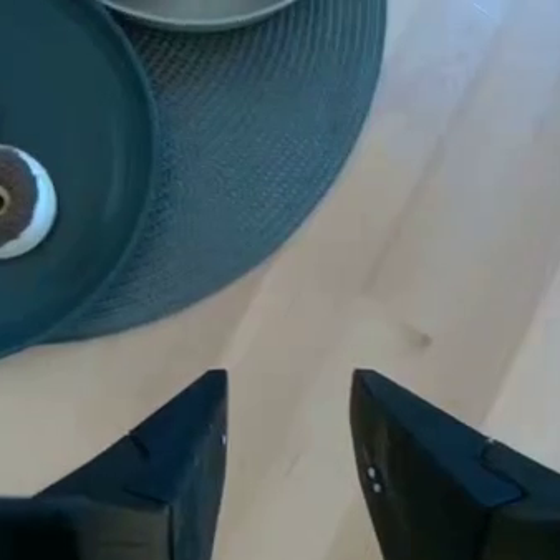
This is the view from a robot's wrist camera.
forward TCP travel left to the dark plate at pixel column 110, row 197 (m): 0.163
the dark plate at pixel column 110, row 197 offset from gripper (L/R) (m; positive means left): +0.068
